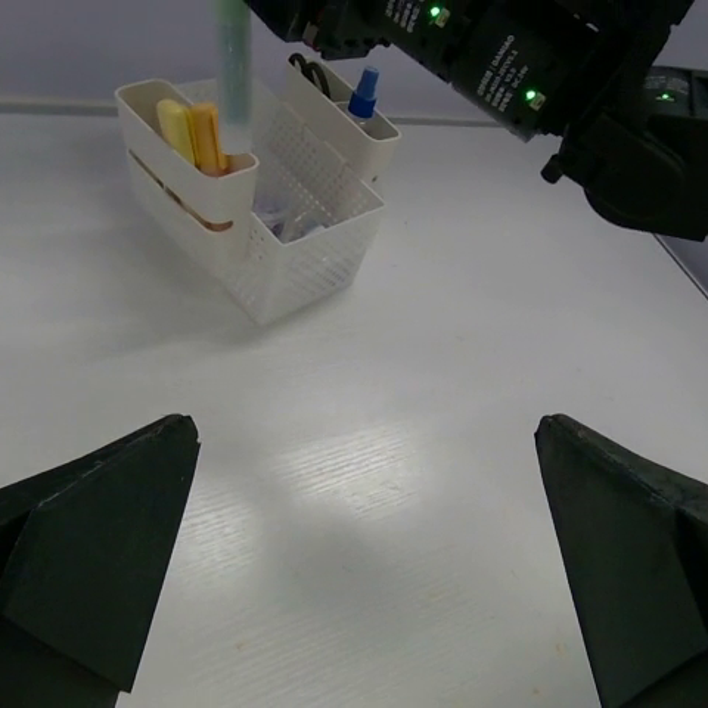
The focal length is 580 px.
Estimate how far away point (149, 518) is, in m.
0.122
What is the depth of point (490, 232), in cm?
70.6
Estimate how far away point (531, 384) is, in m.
0.579
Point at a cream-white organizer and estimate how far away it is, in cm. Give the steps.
Location: (270, 276)
Edges: (142, 206), (374, 191)
Size in pixels = √((374 - 142)² + (206 - 191)²) = 232 px
True size ≈ 19.4 cm
Depth = focal length × true size / size in pixels = 580 × 19.4 / 232 = 48.5 cm
